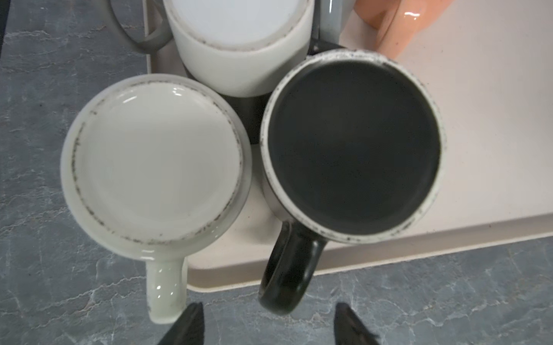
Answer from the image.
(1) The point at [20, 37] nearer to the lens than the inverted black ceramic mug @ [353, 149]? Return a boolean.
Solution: false
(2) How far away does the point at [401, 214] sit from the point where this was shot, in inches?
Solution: 4.2 in
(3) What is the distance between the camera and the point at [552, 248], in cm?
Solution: 20.8 cm
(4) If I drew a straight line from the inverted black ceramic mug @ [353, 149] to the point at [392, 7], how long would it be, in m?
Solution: 0.129 m
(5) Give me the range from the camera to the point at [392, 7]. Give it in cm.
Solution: 17.9 cm
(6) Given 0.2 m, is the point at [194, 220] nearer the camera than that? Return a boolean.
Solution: true
